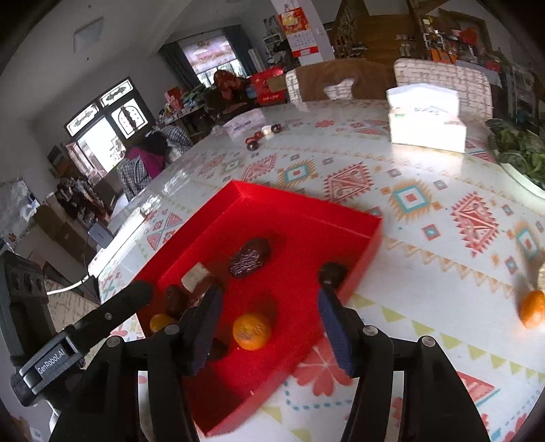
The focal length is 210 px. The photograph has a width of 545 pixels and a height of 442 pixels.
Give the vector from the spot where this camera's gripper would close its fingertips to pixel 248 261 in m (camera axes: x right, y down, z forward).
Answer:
(-0.021, -0.010, 0.077)

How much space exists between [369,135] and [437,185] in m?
0.19

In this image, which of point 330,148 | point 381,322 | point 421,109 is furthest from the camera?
point 330,148

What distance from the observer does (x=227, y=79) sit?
2.69 meters

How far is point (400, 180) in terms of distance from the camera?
23.3 cm

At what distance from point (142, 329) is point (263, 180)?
0.29m

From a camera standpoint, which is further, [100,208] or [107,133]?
[107,133]

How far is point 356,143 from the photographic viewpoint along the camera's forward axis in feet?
1.07

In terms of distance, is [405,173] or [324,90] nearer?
[405,173]

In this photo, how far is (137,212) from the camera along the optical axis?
1.440 ft

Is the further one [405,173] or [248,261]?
[405,173]

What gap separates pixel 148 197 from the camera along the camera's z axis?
0.56m

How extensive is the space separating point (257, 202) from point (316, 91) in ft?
2.43

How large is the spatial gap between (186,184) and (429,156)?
51.9 cm

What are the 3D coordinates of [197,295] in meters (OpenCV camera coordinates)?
(-0.076, 0.063, 0.204)

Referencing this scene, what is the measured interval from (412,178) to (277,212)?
0.633 ft

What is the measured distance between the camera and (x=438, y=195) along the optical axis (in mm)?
192

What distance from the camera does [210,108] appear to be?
2908 mm

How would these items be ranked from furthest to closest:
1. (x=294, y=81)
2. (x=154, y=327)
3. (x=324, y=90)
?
(x=294, y=81), (x=324, y=90), (x=154, y=327)

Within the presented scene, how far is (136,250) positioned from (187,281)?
24.3 centimetres

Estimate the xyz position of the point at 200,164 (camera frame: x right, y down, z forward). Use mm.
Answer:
(-192, -197, 543)

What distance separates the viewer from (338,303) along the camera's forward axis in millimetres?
93

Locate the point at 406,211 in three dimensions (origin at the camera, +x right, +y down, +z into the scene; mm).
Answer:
(156, -27, 199)

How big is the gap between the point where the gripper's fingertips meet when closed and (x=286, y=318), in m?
0.06

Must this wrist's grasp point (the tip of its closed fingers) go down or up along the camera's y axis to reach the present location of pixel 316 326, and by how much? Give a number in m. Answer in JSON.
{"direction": "down", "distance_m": 0.039}

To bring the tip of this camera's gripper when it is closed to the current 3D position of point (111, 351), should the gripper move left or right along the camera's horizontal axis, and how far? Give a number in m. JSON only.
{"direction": "left", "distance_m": 0.061}

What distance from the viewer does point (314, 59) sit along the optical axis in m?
1.74
